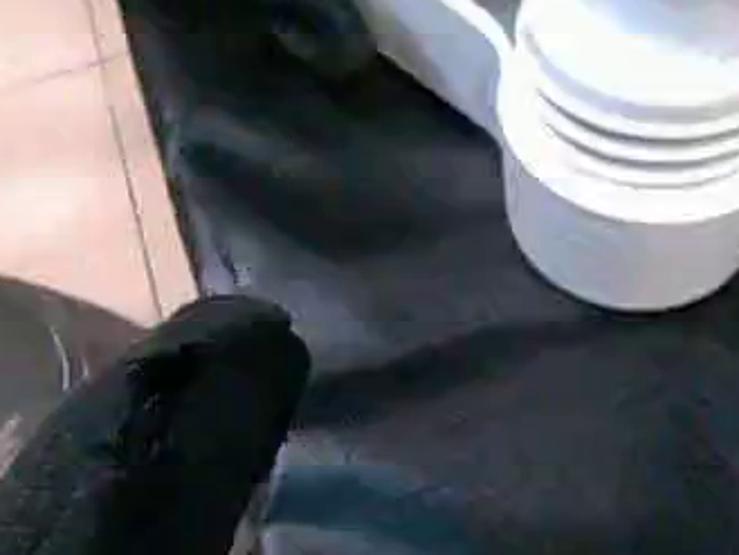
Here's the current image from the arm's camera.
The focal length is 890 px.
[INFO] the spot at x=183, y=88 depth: 216 mm
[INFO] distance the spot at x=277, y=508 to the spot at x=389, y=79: 102 mm
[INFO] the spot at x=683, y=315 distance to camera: 172 mm
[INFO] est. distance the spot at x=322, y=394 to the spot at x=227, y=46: 95 mm
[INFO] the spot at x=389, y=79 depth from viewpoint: 211 mm
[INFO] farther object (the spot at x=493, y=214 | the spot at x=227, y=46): the spot at x=227, y=46
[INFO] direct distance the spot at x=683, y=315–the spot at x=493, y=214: 46 mm
